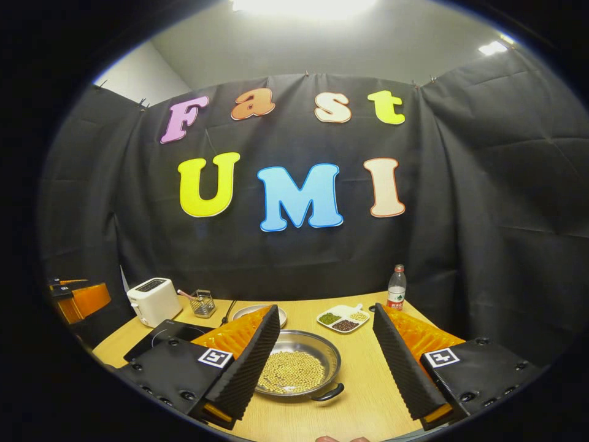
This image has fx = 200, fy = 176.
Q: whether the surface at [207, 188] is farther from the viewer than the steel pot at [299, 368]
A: yes
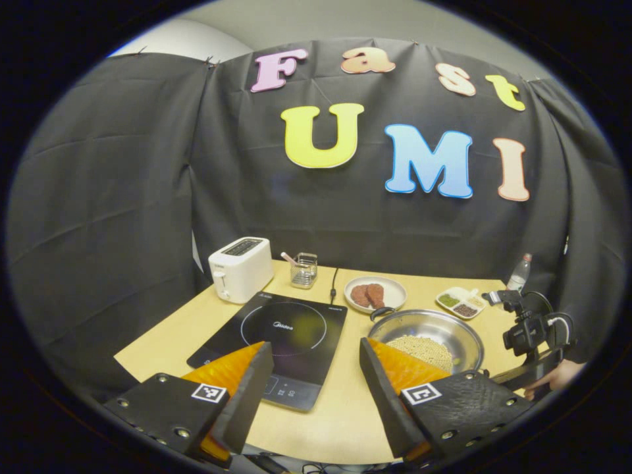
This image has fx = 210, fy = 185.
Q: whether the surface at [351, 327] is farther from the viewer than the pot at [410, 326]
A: yes
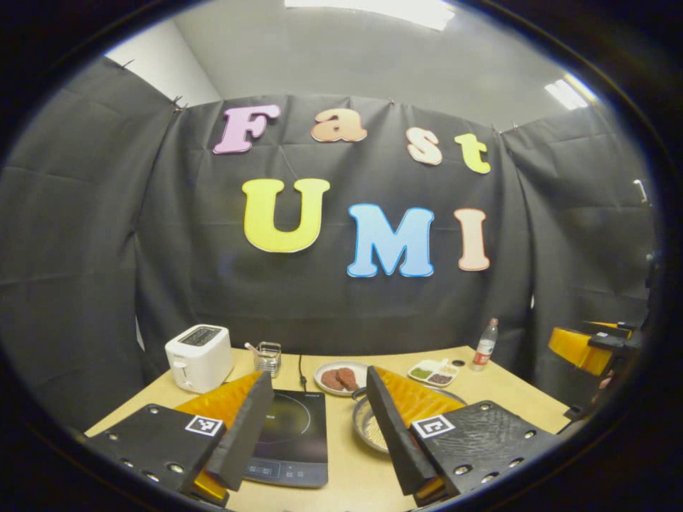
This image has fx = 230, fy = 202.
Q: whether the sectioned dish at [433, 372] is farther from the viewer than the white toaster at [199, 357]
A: yes
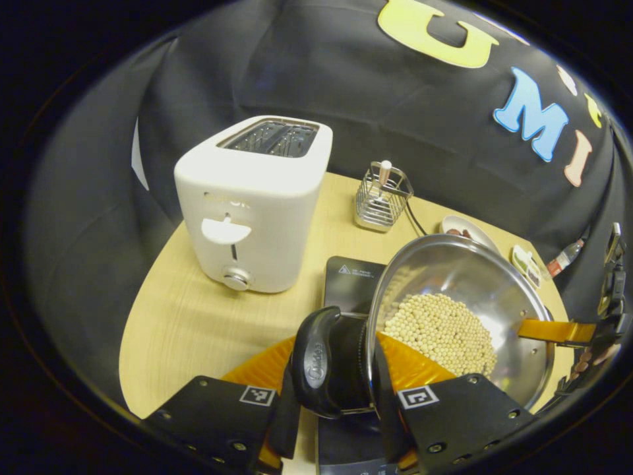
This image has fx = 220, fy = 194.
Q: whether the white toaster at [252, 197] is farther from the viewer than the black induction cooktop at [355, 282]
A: no
